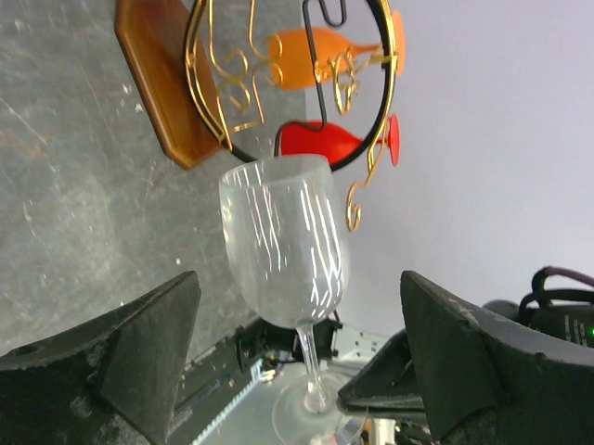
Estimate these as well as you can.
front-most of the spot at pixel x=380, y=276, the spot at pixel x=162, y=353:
the spot at pixel x=162, y=353
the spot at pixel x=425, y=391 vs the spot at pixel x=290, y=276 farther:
the spot at pixel x=290, y=276
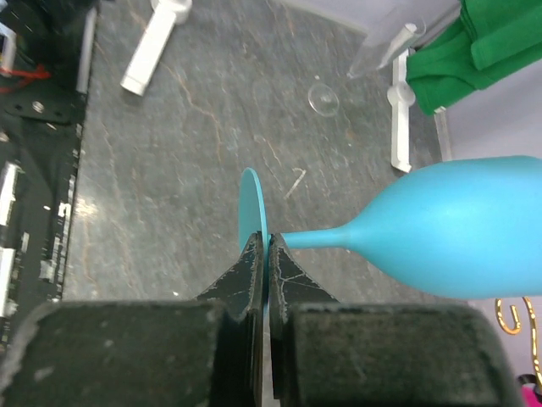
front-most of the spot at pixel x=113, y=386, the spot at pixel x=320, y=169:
the spot at pixel x=113, y=386
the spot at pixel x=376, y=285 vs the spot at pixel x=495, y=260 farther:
the spot at pixel x=376, y=285
